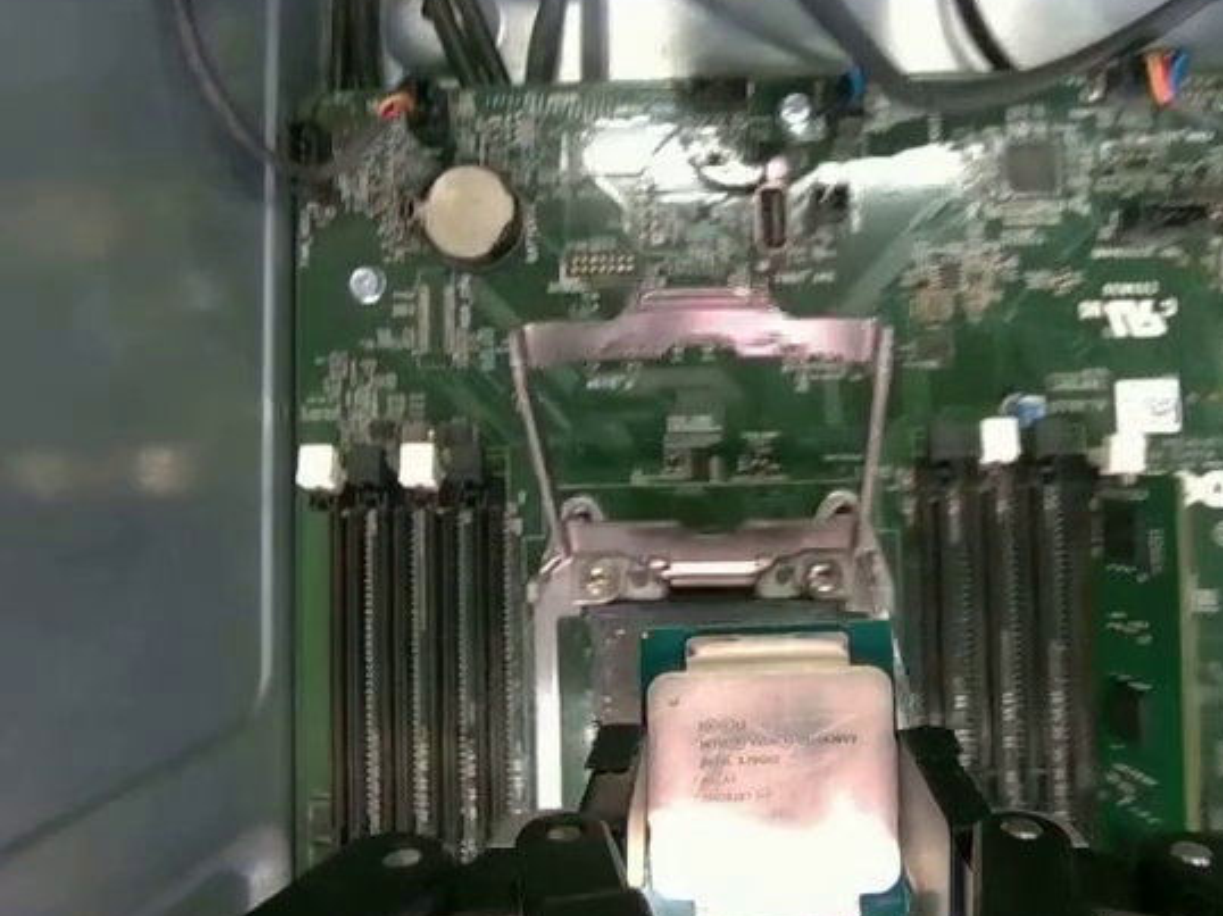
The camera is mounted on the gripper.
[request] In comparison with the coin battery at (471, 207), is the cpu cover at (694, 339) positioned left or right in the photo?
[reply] Right
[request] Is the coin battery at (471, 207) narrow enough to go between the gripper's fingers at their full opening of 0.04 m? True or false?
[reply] True
